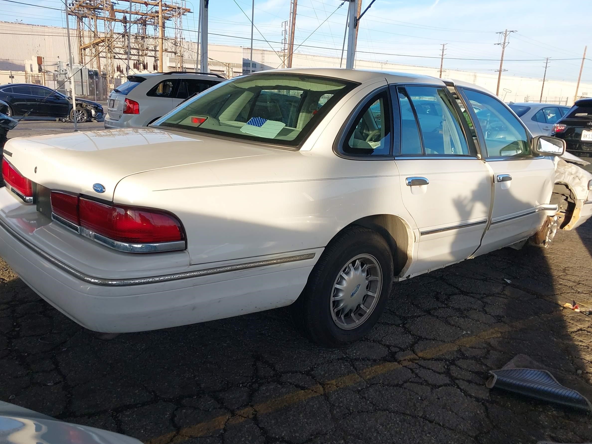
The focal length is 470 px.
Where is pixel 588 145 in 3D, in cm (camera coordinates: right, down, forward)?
(519, -135, 823)

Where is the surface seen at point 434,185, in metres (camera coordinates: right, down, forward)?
(0.90, -0.24, 3.04)

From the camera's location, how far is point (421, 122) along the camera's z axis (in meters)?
3.15

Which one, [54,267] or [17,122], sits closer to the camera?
[54,267]

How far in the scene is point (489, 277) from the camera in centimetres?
433

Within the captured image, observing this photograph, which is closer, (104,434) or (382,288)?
(104,434)

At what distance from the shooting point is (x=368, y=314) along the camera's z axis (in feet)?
9.62

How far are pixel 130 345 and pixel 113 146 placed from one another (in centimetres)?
118

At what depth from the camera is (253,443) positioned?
2055 millimetres

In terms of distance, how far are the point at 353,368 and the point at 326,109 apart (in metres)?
1.49

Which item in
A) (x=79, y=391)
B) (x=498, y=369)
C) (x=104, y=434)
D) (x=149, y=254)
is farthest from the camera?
(x=498, y=369)

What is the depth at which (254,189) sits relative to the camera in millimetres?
2159

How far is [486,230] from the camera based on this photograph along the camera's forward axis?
11.9ft

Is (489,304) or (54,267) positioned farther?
(489,304)

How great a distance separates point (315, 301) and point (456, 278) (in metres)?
2.15

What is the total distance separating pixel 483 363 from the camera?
2837mm

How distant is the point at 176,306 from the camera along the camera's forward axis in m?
2.04

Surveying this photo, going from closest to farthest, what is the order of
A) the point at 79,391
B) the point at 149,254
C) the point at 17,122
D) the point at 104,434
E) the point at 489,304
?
the point at 104,434
the point at 149,254
the point at 79,391
the point at 489,304
the point at 17,122

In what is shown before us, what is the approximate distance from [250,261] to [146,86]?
8.67 metres

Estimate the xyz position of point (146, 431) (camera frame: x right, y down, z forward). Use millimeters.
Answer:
(-657, 925, 2082)

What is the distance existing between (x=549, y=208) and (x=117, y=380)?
3984mm

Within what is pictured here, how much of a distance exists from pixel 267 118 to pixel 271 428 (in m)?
1.78

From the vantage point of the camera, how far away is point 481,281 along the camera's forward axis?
419 cm
